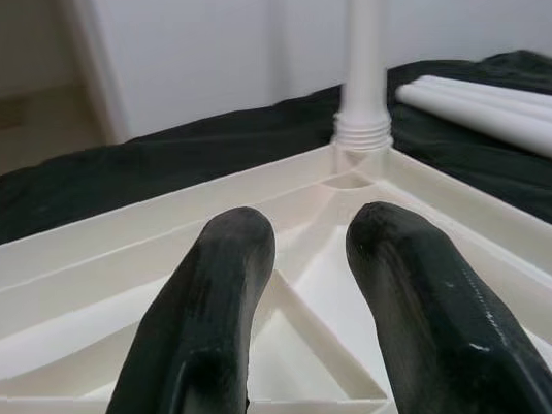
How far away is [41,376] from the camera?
0.655 ft

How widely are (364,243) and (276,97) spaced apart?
48.7cm

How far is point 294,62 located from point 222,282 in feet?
1.700

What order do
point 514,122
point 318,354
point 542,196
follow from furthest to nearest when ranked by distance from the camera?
1. point 514,122
2. point 542,196
3. point 318,354

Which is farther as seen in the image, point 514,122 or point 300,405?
point 514,122

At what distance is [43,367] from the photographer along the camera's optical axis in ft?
0.673

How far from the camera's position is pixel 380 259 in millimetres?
81

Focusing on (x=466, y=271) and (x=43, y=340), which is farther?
(x=43, y=340)

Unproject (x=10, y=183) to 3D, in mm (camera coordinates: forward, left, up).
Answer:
(405, 256, 23)

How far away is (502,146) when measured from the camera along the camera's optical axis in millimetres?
431

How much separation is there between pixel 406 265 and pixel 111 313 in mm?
212

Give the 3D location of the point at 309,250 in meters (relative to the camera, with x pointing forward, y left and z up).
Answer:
(0.283, -0.022, -0.029)

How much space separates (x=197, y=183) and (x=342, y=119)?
139 millimetres

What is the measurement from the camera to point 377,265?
0.083 m

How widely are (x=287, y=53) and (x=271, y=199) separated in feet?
0.962

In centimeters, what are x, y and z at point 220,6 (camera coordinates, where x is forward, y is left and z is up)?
(48.1, 6.4, 23.1)

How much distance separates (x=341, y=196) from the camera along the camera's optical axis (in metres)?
0.322

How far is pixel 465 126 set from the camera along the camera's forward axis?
0.476m

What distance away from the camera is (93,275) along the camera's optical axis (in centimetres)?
25.2

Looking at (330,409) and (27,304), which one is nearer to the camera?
(330,409)

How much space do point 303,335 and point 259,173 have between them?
144 millimetres

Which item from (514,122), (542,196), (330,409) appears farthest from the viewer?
(514,122)

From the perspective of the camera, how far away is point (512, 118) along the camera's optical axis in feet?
1.398
